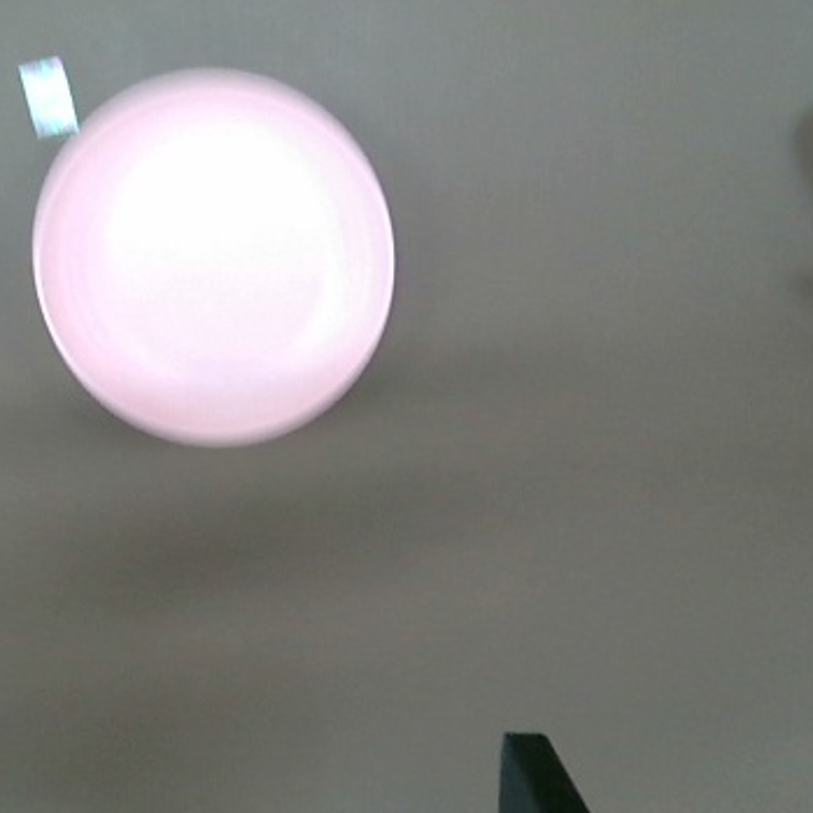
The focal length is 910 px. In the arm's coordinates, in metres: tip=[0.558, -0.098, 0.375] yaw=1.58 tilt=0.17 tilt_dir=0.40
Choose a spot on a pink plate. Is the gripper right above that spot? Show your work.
Pink plate: at (217, 248)
Spot straight below the gripper: (232, 362)
Gap right in the picture ≈ -0.005 m
Gap up in the picture ≈ 0.064 m
Picture right, in the arm's axes = (cos(yaw), sin(yaw)) = (cos(1.58), sin(1.58)) = (-0.009, 1.000)
Picture up, in the arm's axes = (-sin(yaw), cos(yaw)) = (-1.000, -0.009)
Move = gap right × picture right + gap up × picture up = -0.005 × (-0.009, 1.000) + 0.064 × (-1.000, -0.009) = (-0.064, -0.006) m
New position = tip + move = (0.558, -0.098) + (-0.064, -0.006) = (0.494, -0.104) m
Distance to move = √((-0.064)² + (-0.006)²) = 0.064 m
Lined up (within 0.02 m)? 0.064 ≥ 0.02, so no
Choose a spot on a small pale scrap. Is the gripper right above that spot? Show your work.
Small pale scrap: at (45, 85)
Spot straight below the gripper: (232, 362)
Gap right in the picture ≈ -0.097 m
Gap up in the picture ≈ 0.154 m
Picture right, in the arm's axes = (cos(yaw), sin(yaw)) = (cos(1.58), sin(1.58)) = (-0.009, 1.000)
Picture up, in the arm's axes = (-sin(yaw), cos(yaw)) = (-1.000, -0.009)
Move = gap right × picture right + gap up × picture up = -0.097 × (-0.009, 1.000) + 0.154 × (-1.000, -0.009) = (-0.153, -0.098) m
New position = tip + move = (0.558, -0.098) + (-0.153, -0.098) = (0.405, -0.196) m
Distance to move = √((-0.153)² + (-0.098)²) = 0.182 m
Lined up (within 0.02 m)? 0.182 ≥ 0.02, so no
